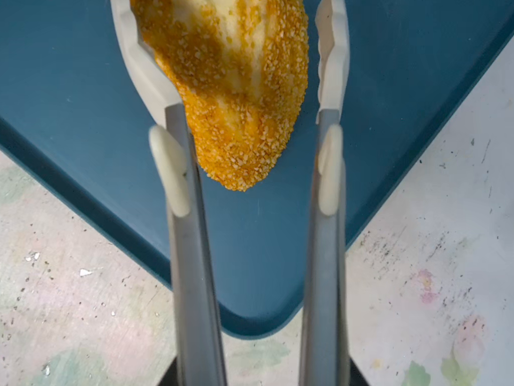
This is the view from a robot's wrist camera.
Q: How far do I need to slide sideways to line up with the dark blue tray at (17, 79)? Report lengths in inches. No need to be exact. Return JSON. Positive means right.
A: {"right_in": -5}
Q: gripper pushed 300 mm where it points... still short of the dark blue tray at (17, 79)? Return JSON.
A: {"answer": false}
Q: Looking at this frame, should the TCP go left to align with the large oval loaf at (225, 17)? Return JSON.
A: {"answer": true}
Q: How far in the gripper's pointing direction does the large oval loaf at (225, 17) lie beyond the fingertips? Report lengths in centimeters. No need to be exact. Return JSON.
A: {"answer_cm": 11}
